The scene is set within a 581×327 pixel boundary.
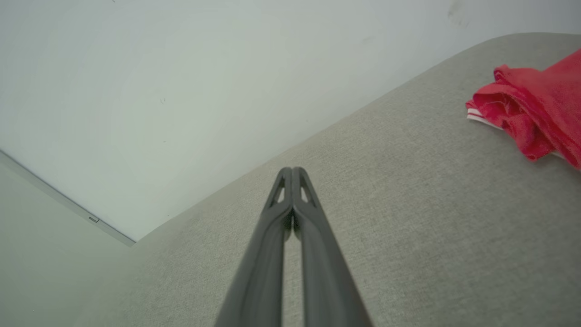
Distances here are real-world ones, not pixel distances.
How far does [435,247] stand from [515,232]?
0.053 meters

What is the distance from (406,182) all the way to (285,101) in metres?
0.463

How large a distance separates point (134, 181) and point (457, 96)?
3.206ft

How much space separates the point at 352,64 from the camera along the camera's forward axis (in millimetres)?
574

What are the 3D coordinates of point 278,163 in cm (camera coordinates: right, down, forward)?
(-2.2, 0.8, 45.6)

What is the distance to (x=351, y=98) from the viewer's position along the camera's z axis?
0.619m

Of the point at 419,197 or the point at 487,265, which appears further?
the point at 419,197

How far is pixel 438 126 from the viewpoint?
26.5cm

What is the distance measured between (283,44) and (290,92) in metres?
0.120

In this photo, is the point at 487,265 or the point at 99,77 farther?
the point at 99,77

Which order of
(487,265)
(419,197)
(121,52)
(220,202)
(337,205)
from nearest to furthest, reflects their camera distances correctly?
(487,265) → (419,197) → (337,205) → (220,202) → (121,52)

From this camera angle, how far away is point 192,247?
1.288 ft

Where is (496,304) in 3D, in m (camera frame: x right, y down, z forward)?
(0.130, 0.091, 0.131)

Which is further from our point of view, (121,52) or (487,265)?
(121,52)

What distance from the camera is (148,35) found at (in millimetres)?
558

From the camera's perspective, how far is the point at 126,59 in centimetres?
59.2

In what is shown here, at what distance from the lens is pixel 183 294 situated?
1.004ft

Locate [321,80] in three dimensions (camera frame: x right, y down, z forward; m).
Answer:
(0.086, -0.212, 0.597)

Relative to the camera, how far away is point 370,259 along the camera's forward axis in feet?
0.636

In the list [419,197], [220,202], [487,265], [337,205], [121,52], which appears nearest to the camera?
[487,265]

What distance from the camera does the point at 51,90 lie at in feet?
2.104

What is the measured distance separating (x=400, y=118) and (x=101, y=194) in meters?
1.083

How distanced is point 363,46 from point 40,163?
1.179 meters
